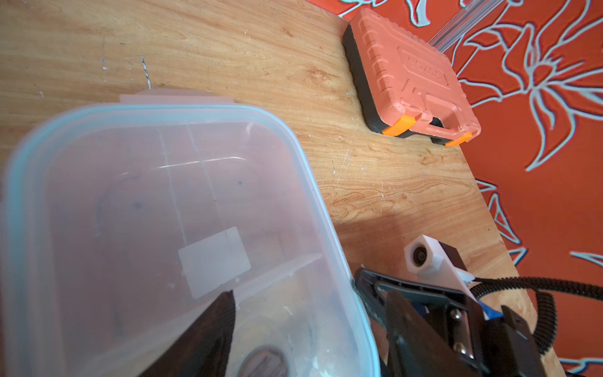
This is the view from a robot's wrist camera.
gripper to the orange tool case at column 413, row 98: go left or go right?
Right
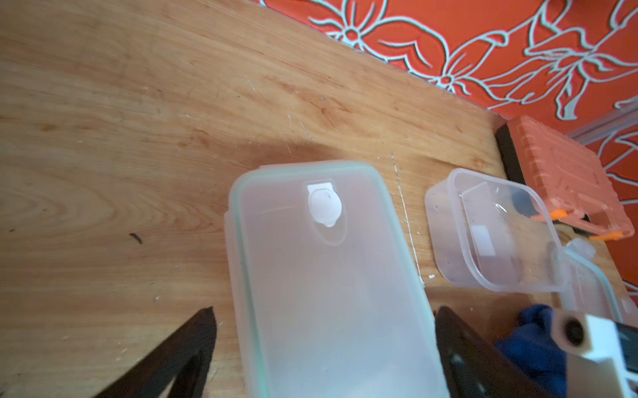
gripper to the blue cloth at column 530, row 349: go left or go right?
Right
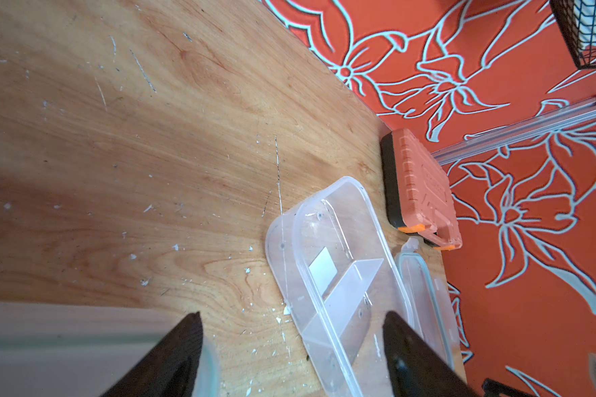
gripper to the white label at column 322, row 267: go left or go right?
Right
